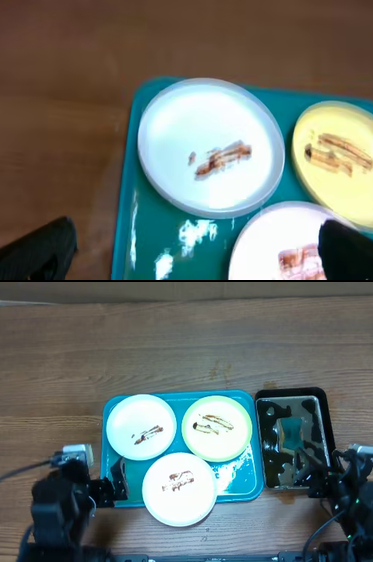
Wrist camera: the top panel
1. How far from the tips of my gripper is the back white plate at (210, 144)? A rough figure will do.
24 cm from the fingertips.
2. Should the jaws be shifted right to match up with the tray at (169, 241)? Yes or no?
No.
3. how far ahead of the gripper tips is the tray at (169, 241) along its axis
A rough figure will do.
12 cm in the pointing direction.
